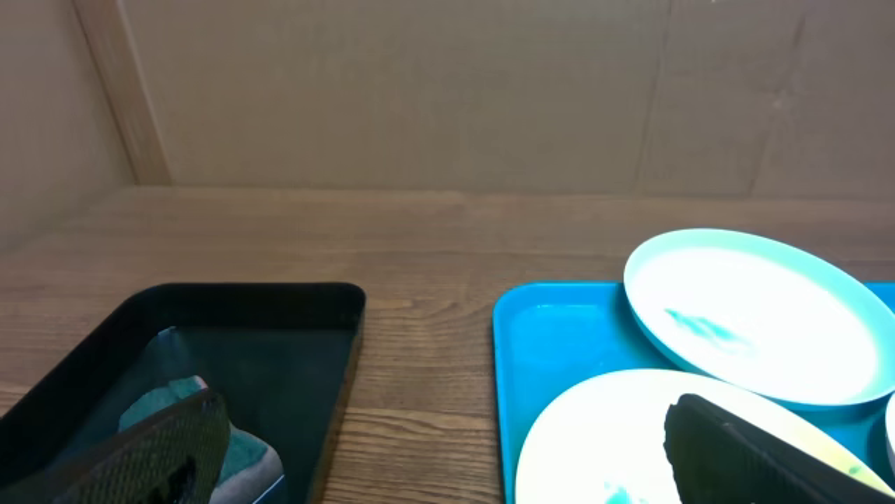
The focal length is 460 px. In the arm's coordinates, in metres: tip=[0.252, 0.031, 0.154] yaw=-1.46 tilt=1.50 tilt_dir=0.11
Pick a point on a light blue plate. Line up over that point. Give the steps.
Light blue plate: at (740, 315)
Where the gripper would land: below the picture
Offset right in the picture: about 0.232 m
Offset up in the picture: about 0.221 m
Picture right, in the arm's axes = (cos(yaw), sin(yaw)) = (cos(-1.46), sin(-1.46)) = (0.111, -0.994)
Picture up, in the arm's axes = (-sin(yaw), cos(yaw)) = (0.994, 0.111)
Move = offset right * picture right + offset up * picture up = 0.232 * (0.111, -0.994) + 0.221 * (0.994, 0.111) = (0.245, -0.206) m
Goal = tip + move = (0.252, 0.031) + (0.245, -0.206) = (0.497, -0.175) m
Distance to move = sqrt(0.245^2 + (-0.206)^2) = 0.320 m
Already lined up (within 0.02 m)? 0.320 >= 0.02, so no
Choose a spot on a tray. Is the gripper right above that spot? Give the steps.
Tray: at (539, 366)
Where the gripper would land: below the picture
Offset right in the picture: about 0.065 m
Offset up in the picture: about 0.179 m
Picture right, in the arm's axes = (cos(yaw), sin(yaw)) = (cos(-1.46), sin(-1.46)) = (0.111, -0.994)
Picture up, in the arm's axes = (-sin(yaw), cos(yaw)) = (0.994, 0.111)
Move = offset right * picture right + offset up * picture up = 0.065 * (0.111, -0.994) + 0.179 * (0.994, 0.111) = (0.185, -0.045) m
Goal = tip + move = (0.252, 0.031) + (0.185, -0.045) = (0.437, -0.014) m
Distance to move = sqrt(0.185^2 + (-0.045)^2) = 0.190 m
Lined up (within 0.02 m)? 0.190 >= 0.02, so no
